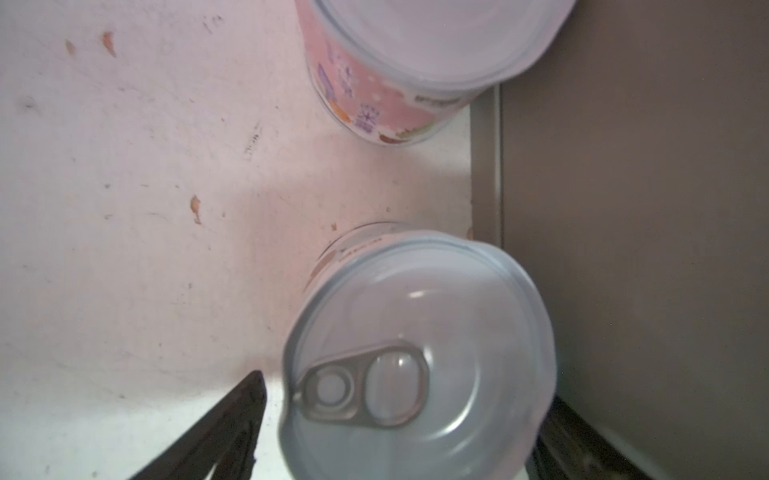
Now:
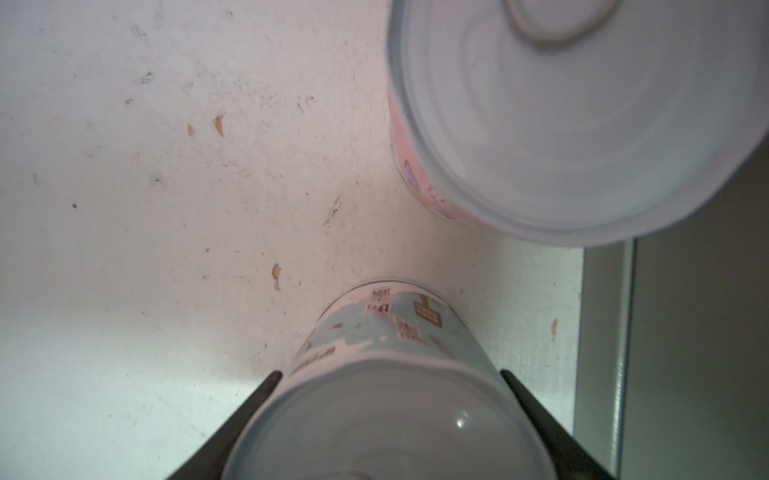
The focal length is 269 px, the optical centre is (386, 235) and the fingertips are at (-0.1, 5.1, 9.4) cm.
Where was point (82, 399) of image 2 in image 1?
out of view
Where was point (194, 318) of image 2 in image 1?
[98, 265]
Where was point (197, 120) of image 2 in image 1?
[79, 36]
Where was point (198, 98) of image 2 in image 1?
[78, 10]
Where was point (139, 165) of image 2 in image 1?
[4, 88]
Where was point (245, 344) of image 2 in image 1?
[165, 287]
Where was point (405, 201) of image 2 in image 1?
[328, 124]
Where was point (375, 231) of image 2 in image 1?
[299, 156]
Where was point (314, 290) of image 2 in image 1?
[241, 221]
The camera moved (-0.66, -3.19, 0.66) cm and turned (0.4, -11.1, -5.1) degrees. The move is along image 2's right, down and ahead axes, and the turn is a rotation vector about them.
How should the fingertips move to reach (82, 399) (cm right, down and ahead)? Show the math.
Match in image 1: out of view, so can't triangulate
Estimated depth: about 12.3 cm
Right of the camera: about -13.9 cm
Down from the camera: about 7.0 cm
From the fingertips = (right, down, depth) - fingertips = (-13.9, 7.0, 12.3) - (-0.1, 5.1, 9.4) = (-13.8, 1.9, 2.9) cm
Between the fingers? no
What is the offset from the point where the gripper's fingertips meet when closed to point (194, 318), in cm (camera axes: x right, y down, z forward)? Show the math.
Match in image 1: (98, 265)
Lens distortion: small
With the camera's turn undone = (98, 265) rotated by (-0.4, 11.1, 5.1) degrees = (190, 242)
Shift in y = 242 - 318 = -76 px
Pixels from centre = 242 - 235 = 7 px
Depth = (focal length * move down - pixels from centre * move ahead) / shift = (269 * (-3.19) - 7 * 0.66) / (-76) = (-858.11 - 4.62) / (-76) = -862.73 / (-76) = 11.4 cm
Right of the camera: about -8.2 cm
Down from the camera: about 3.3 cm
From the fingertips = (right, down, depth) - fingertips = (-8.2, 3.3, 11.4) - (-0.1, 5.1, 9.4) = (-8.1, -1.8, 2.0) cm
Between the fingers? no
